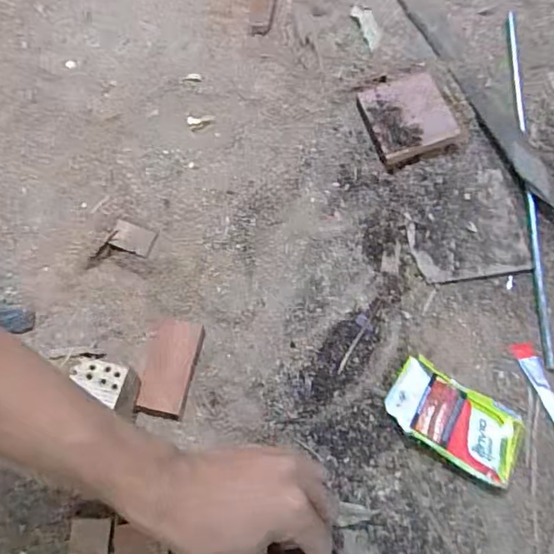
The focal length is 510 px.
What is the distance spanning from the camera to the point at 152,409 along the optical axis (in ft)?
1.383

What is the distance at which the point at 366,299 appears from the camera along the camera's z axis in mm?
460

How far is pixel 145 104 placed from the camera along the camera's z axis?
1.715 ft

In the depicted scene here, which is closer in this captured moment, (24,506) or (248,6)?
(24,506)

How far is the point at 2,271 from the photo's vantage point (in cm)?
46.0

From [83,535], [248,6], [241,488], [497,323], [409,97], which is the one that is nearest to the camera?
[241,488]

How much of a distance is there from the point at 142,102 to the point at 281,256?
0.222 meters

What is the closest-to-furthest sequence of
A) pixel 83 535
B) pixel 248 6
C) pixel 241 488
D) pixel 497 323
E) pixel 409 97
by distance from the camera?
pixel 241 488, pixel 83 535, pixel 497 323, pixel 409 97, pixel 248 6

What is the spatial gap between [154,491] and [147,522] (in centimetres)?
1.8

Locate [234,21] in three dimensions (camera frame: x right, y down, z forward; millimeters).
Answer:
(-47, -284, 559)

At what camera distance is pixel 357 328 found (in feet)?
1.479

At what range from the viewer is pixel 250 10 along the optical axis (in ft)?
1.853

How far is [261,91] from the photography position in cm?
53.0

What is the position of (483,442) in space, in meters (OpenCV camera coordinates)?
(0.166, 0.133, 0.413)

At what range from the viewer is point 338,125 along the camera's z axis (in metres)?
0.516

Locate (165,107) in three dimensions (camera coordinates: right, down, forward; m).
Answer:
(-0.115, -0.175, 0.522)

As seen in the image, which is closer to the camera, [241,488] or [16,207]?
[241,488]

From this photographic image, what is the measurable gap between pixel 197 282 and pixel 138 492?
0.196 m

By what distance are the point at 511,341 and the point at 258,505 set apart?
0.269 metres

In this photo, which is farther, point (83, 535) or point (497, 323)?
point (497, 323)

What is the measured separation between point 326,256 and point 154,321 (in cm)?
16.5

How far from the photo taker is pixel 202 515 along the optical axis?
0.316 metres

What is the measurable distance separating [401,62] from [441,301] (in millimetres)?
264
